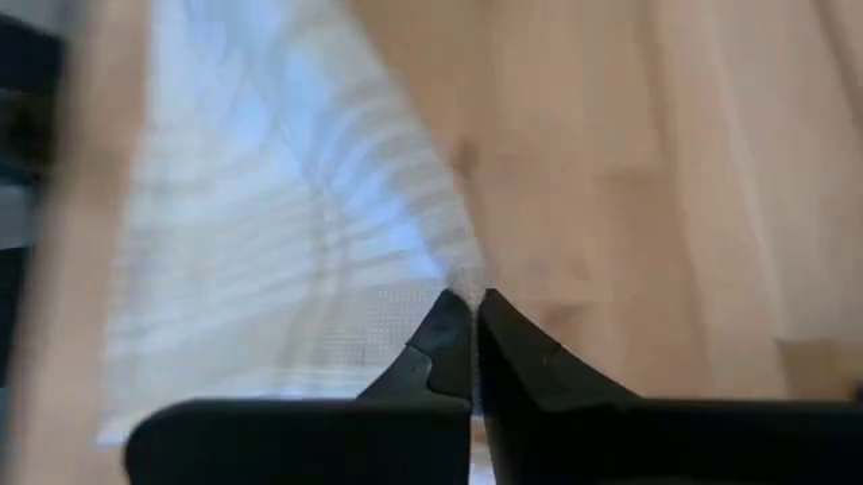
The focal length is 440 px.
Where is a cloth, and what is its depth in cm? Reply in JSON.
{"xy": [298, 243], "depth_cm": 27.6}
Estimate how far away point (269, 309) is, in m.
0.268
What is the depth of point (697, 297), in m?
0.253
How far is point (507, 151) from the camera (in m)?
0.283
